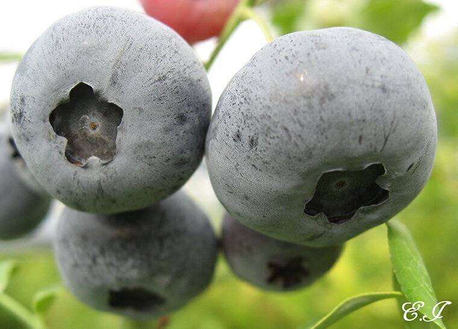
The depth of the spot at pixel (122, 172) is 2.5 in.
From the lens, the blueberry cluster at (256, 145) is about 2.3 in away.
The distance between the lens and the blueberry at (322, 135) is 2.2 in.
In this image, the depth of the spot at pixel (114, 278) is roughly 3.0 in.
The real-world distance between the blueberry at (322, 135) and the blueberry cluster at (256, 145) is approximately 0.2 in.
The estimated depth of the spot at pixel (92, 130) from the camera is 2.5 in.
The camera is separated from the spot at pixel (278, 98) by 2.3 in.
